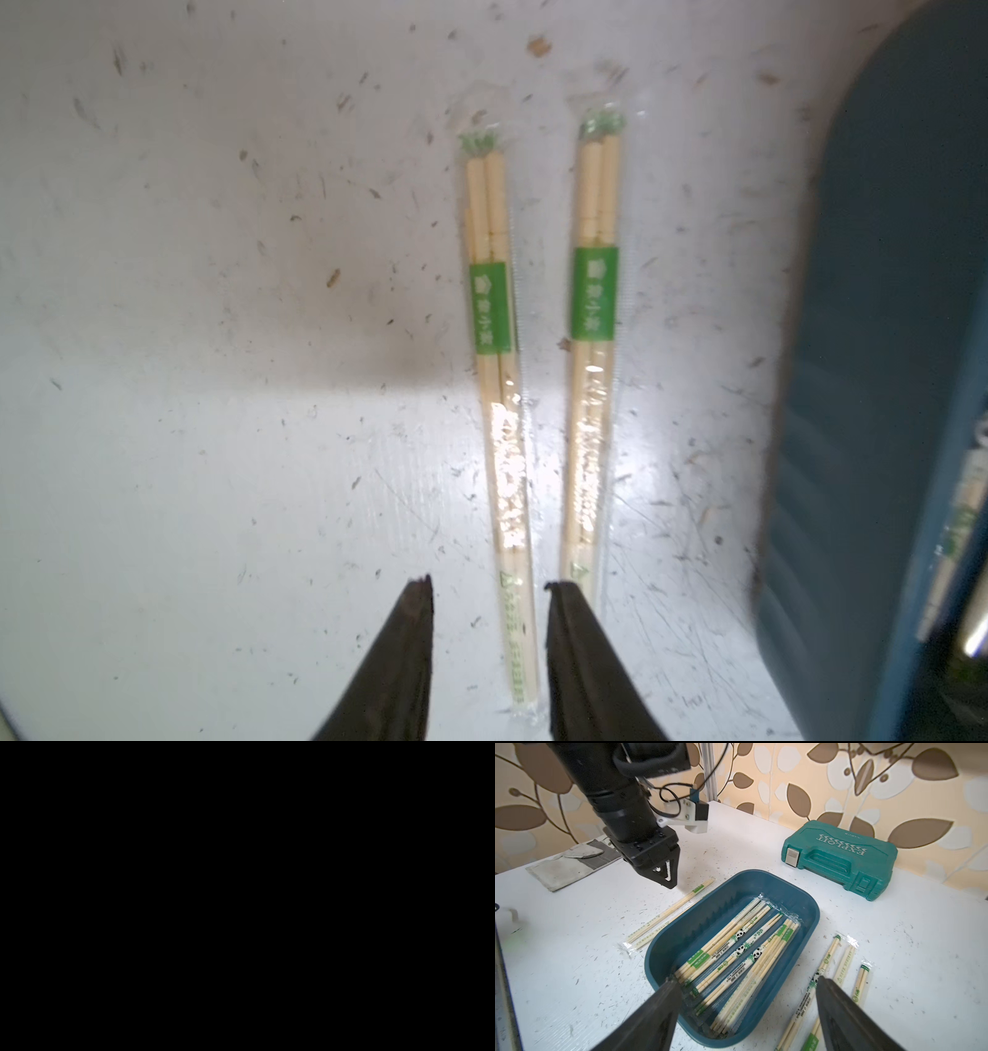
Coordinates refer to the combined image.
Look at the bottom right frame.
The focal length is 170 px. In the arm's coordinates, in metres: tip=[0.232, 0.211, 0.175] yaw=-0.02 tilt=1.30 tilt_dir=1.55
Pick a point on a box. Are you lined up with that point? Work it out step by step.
Box: pixel (788, 894)
Where the gripper would land if lowered straight down: (744, 1038)
Offset right in the picture ≈ 0.082 m
Offset up in the picture ≈ 0.207 m
Picture right, in the arm's axes = (cos(yaw), sin(yaw)) = (cos(-0.02), sin(-0.02)) = (1.000, -0.020)
Picture up, in the arm's axes = (-sin(yaw), cos(yaw)) = (0.020, 1.000)
Move = offset right × picture right + offset up × picture up = 0.082 × (1.000, -0.020) + 0.207 × (0.020, 1.000) = (0.086, 0.205) m
Goal = tip + move = (0.232, 0.211) + (0.086, 0.205) = (0.318, 0.416) m
Length of the move = √(0.086² + 0.205²) = 0.222 m
Lined up (within 0.02 m)? 0.222 ≥ 0.02, so no
